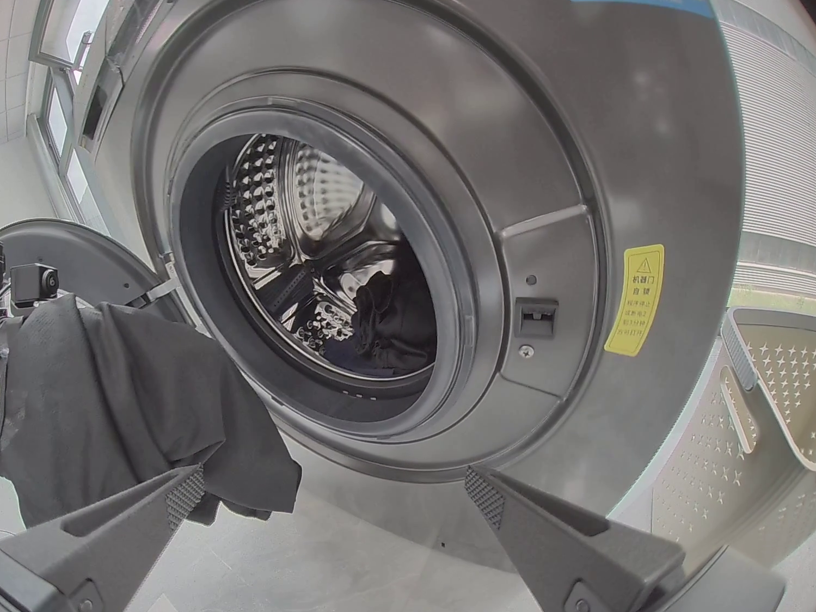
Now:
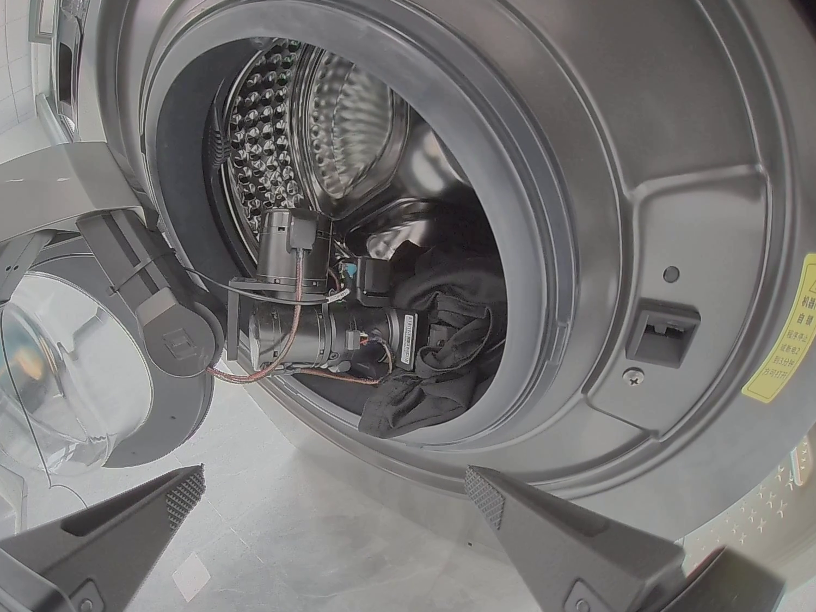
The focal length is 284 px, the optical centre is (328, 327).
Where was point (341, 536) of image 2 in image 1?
[321, 551]
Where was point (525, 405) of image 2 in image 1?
[459, 385]
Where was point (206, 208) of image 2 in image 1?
[208, 243]
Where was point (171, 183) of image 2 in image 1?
[184, 220]
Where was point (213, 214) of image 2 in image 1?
[213, 248]
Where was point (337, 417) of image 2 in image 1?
[317, 425]
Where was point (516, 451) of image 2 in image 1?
[462, 429]
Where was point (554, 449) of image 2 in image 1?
[489, 422]
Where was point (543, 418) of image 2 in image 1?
[474, 395]
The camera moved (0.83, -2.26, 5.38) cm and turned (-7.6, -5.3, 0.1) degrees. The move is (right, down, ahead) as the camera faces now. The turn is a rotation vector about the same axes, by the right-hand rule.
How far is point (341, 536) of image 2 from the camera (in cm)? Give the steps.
Match in image 1: (321, 551)
Lens distortion: too large to triangulate
Estimated depth ≈ 44.5 cm
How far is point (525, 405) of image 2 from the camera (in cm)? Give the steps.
Match in image 1: (459, 385)
Lens distortion: too large to triangulate
Estimated depth ≈ 11.7 cm
